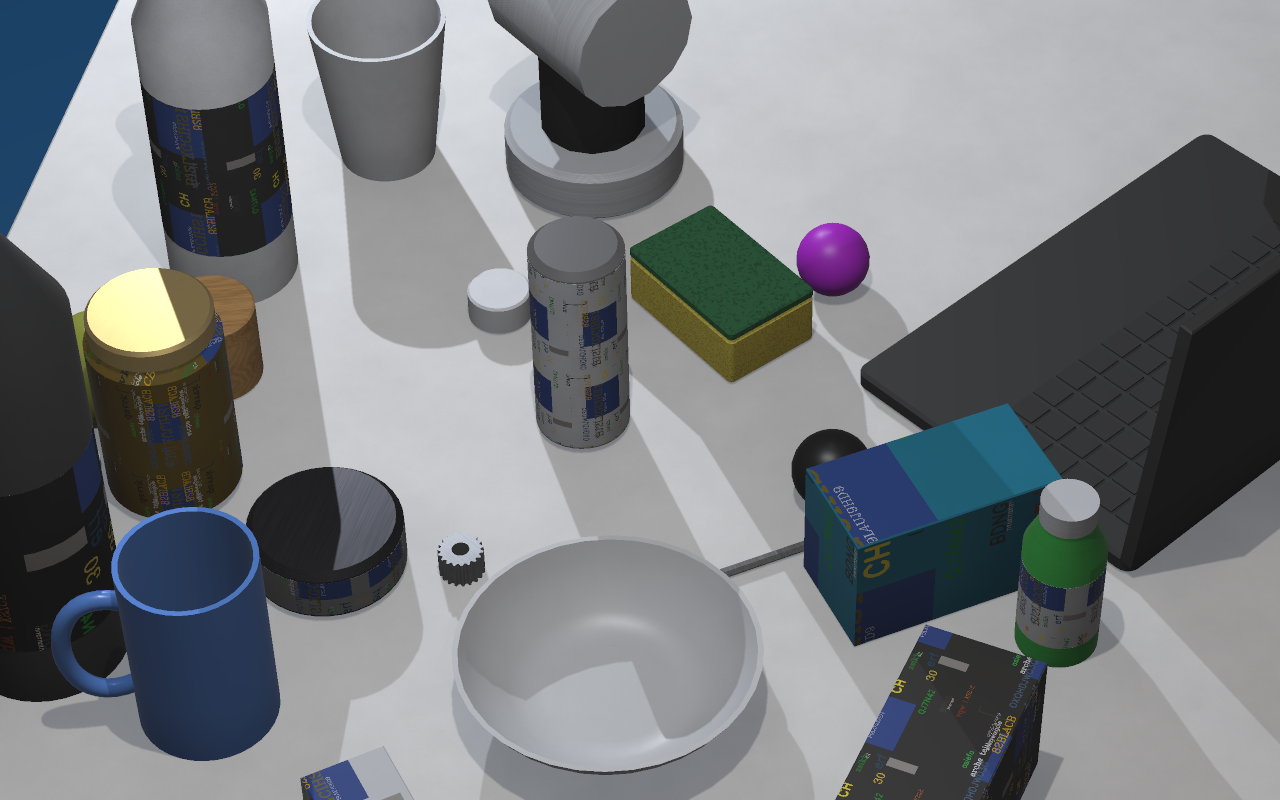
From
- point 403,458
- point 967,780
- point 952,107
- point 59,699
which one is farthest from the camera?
point 952,107

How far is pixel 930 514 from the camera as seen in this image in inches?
67.98

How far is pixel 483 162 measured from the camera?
2.050 meters

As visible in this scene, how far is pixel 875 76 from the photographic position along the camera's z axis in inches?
82.74

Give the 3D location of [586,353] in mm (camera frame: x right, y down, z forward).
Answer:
(-29, -25, 1816)

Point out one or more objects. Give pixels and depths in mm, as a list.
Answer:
- box (923, 522): 1723 mm
- bowl (607, 654): 1759 mm

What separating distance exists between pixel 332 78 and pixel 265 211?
0.106 m

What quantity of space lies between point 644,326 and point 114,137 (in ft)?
1.223

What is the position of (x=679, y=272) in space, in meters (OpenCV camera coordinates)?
(0.023, -0.073, 1.916)

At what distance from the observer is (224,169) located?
74.32 inches

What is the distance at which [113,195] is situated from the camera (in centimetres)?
203.4

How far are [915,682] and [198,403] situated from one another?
1.373 feet

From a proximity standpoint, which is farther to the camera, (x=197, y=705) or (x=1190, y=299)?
(x=1190, y=299)

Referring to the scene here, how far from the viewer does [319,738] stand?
172.8cm

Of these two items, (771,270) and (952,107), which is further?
(952,107)

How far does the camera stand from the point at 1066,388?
74.09 inches

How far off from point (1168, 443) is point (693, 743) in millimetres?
288

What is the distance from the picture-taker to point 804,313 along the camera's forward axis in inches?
75.27
